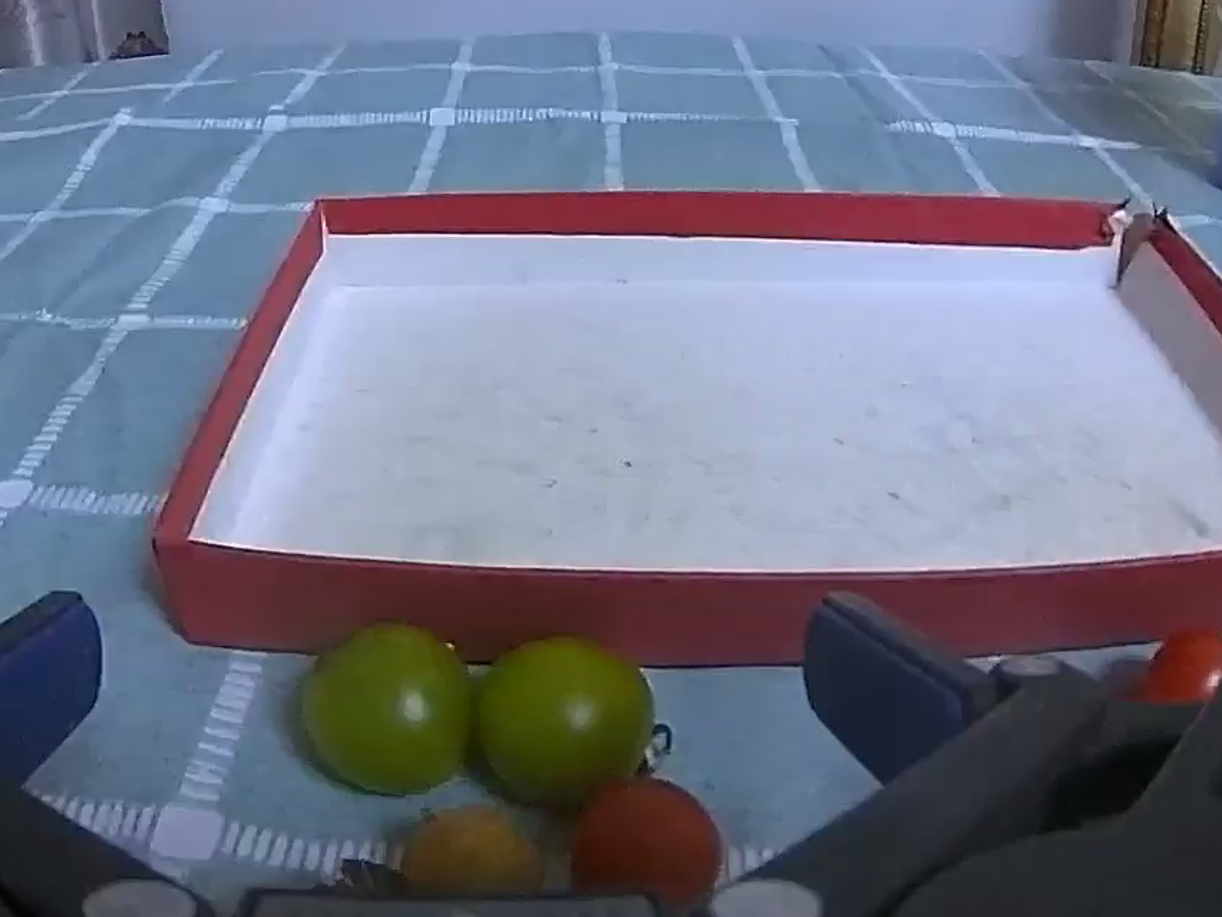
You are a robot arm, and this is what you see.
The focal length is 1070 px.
If you cut the photo in half but wanted to keep the red tomato seen at x=1196, y=662, which half would you throw away, left or right? Answer in JSON. Answer: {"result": "left"}
Moving the center of a region of interest from the green tomato seen at x=383, y=701 over to the red tomato seen at x=1196, y=662, is the horizontal move to the left or right? Answer in JSON. Answer: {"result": "right"}
Reading the picture as a north-up map, is the red tomato seen at x=1196, y=662 further north than the small yellow fruit seen at x=463, y=850? Answer in JSON. Answer: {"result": "yes"}
With y measured downward from the top of the image, whose center has the higher y number, the small yellow fruit seen at x=463, y=850 or the red tomato seen at x=1196, y=662? Answer in JSON. Answer: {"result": "the small yellow fruit"}
